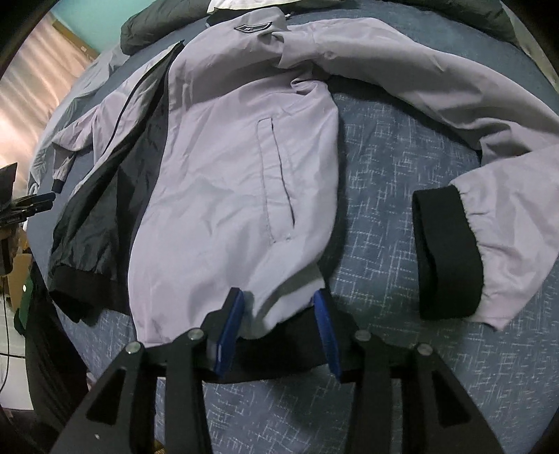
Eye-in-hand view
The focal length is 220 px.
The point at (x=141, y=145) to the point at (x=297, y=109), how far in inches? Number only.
8.5
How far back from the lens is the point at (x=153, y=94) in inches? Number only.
9.4
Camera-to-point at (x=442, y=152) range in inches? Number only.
5.6
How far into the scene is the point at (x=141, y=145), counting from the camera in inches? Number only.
9.1
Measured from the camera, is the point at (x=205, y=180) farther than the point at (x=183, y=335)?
yep
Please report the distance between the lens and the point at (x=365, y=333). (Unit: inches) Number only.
3.0
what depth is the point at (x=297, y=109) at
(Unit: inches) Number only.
7.0
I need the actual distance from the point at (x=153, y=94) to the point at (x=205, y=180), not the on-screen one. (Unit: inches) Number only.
8.9
